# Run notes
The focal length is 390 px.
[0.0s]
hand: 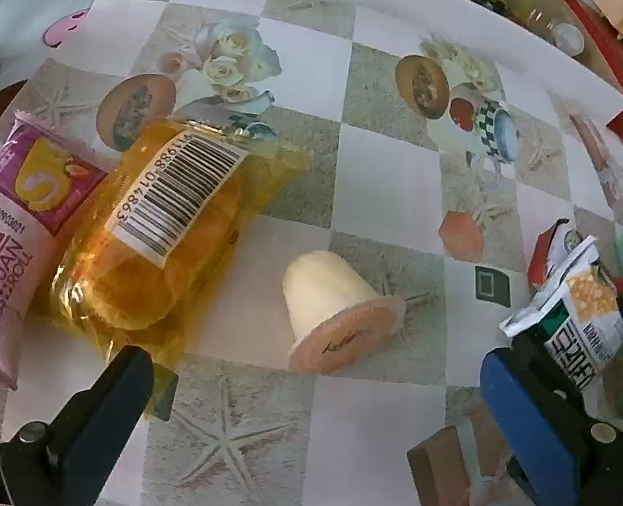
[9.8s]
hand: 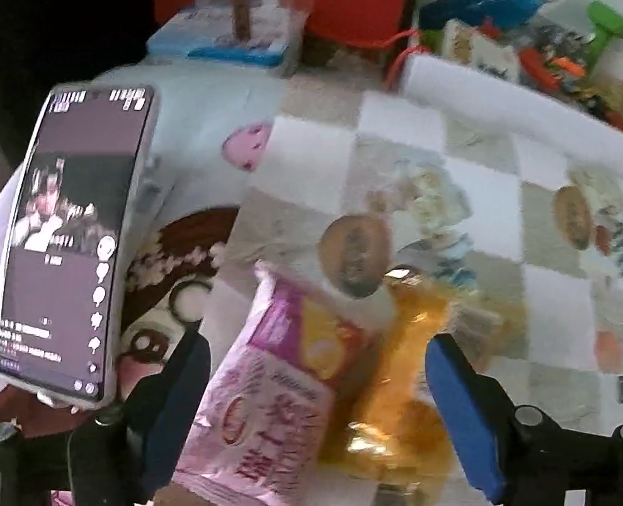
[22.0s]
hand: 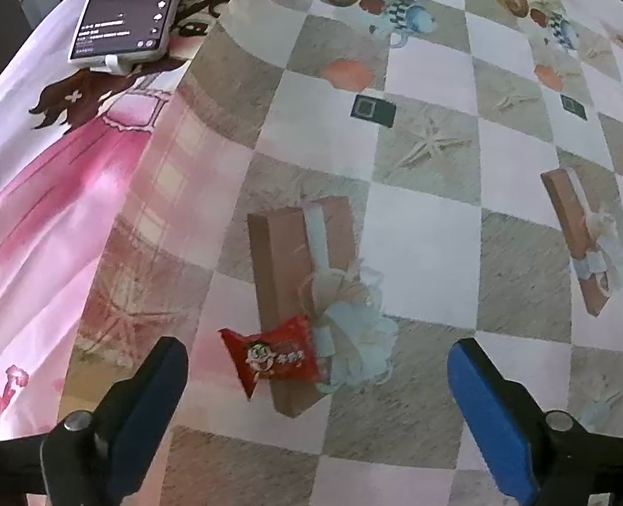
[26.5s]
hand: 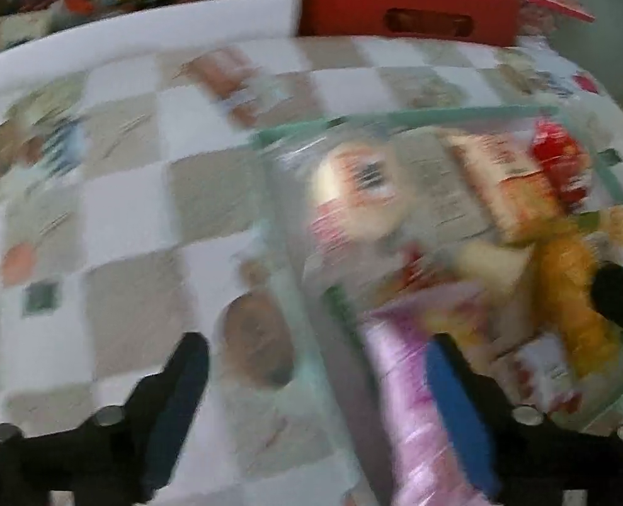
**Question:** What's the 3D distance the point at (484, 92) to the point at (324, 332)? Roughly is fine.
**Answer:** 11in

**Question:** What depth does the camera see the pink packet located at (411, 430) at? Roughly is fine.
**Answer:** 5in

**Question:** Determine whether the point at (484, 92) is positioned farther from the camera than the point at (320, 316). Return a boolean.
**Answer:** true

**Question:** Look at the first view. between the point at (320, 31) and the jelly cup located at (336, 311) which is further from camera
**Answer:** the point at (320, 31)

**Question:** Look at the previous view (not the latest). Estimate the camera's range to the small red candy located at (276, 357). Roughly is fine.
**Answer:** 6in

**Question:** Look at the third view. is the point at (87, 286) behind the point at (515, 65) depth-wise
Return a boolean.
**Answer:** false

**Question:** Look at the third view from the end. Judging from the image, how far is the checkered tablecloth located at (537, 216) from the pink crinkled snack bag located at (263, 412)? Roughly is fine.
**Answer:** 9in

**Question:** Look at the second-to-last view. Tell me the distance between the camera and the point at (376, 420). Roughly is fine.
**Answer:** 6in

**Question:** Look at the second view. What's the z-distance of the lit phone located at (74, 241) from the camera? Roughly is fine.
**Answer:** 6in

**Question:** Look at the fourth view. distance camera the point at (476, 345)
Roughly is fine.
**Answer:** 6in

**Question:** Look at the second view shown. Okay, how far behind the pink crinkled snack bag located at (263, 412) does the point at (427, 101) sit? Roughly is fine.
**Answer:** 7in

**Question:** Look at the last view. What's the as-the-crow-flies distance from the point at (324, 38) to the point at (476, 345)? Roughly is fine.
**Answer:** 12in

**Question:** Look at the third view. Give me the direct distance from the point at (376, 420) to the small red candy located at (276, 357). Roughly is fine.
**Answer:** 2in

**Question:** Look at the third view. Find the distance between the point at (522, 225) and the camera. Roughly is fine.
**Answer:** 8in

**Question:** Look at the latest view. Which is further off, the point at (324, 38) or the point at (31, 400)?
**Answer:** the point at (324, 38)

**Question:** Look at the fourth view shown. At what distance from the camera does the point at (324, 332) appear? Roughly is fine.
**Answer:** 7in

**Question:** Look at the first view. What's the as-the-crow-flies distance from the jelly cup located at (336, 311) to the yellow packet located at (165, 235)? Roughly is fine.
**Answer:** 2in

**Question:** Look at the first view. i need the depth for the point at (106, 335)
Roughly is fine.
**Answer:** 4in

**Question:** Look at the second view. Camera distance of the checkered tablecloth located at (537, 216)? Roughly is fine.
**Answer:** 9in

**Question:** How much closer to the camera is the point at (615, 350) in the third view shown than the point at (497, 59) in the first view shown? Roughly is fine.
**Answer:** 5in

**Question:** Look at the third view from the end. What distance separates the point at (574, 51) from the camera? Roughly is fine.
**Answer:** 16in

